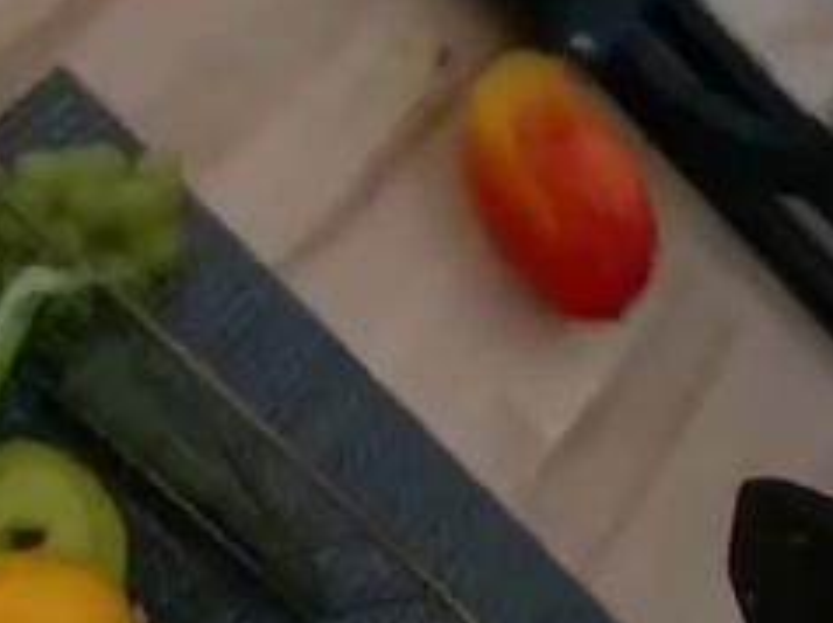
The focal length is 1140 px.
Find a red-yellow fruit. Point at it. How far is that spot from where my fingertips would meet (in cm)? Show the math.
Where the fingertips would meet: pixel (368, 541), depth ~ 11.0 cm
Red-yellow fruit: pixel (558, 183), depth ~ 46.5 cm
Forward = object depth - fingertip depth = 46.5 - 11.0 = 35.5 cm
Right of the fingertips ~ 11.1 cm
Down from the fingertips ~ -8.5 cm
Straight-line distance = sqrt(forward**2 + right**2 + down**2) = sqrt(35.5**2 + 11.1**2 + (-8.5)**2) = 38.2 cm
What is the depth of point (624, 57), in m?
0.534
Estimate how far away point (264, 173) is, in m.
0.471
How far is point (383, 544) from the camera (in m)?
0.444
